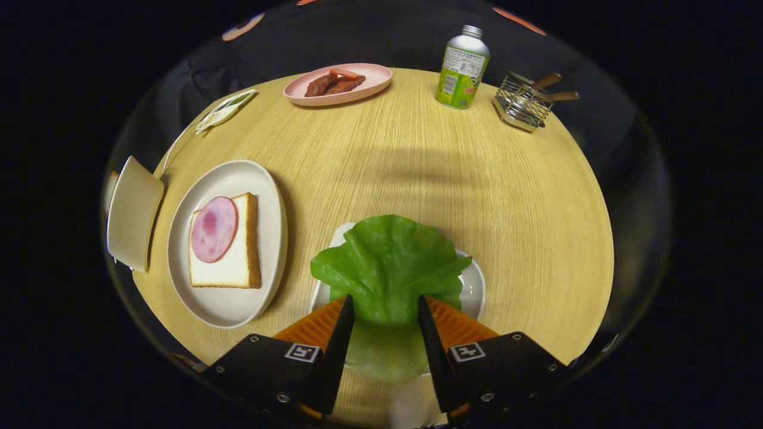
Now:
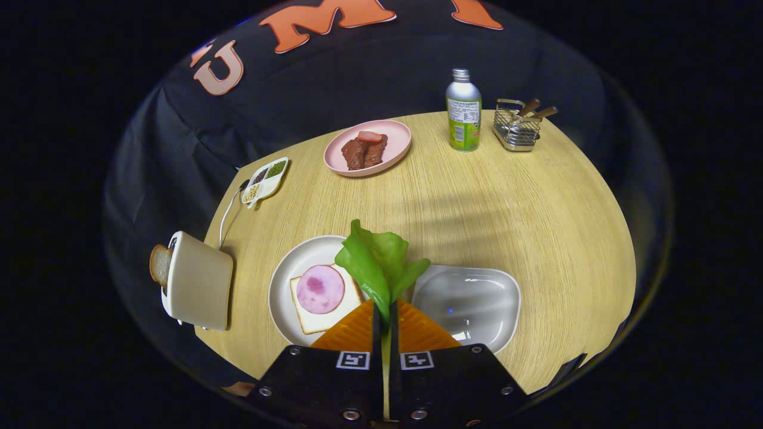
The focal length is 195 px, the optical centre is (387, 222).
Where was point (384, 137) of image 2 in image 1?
[361, 77]
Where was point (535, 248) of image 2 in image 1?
[511, 237]
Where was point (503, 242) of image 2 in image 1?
[470, 215]
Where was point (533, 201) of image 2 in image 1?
[520, 181]
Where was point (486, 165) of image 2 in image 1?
[472, 126]
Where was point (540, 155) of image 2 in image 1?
[541, 141]
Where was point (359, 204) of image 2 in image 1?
[298, 133]
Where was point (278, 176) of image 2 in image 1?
[236, 105]
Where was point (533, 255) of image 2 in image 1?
[506, 246]
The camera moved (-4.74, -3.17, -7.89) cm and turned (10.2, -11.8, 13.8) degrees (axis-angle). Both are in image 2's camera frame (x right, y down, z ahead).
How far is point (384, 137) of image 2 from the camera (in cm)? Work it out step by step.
Same point in image 1: (361, 77)
Lens distortion: too large to triangulate
Estimated depth ≈ 42.1 cm
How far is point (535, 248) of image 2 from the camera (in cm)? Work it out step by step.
Same point in image 1: (511, 237)
Lens distortion: too large to triangulate
Estimated depth ≈ 22.0 cm
